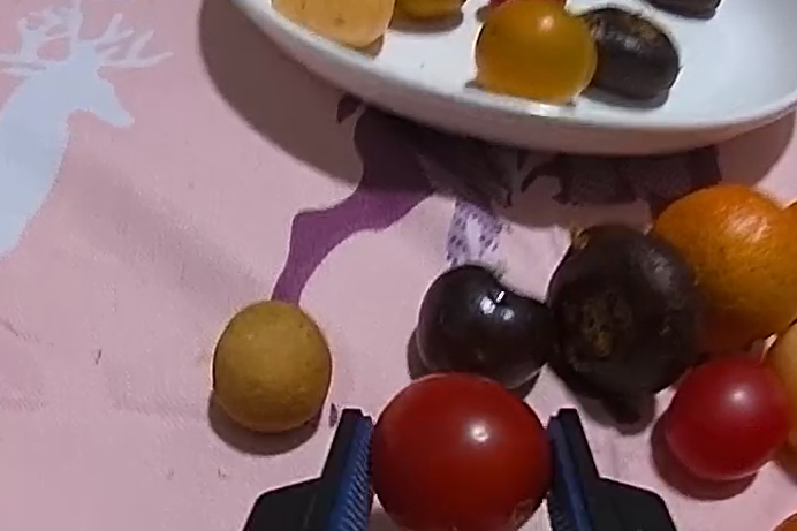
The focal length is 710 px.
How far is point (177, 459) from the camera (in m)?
0.148
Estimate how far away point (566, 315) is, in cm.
17.0
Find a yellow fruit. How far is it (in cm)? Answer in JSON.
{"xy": [271, 364], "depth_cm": 14.5}
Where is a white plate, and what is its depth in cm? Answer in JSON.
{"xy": [757, 58], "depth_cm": 27.3}
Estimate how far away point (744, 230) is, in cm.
16.4
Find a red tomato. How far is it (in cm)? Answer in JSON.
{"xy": [726, 422], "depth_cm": 15.1}
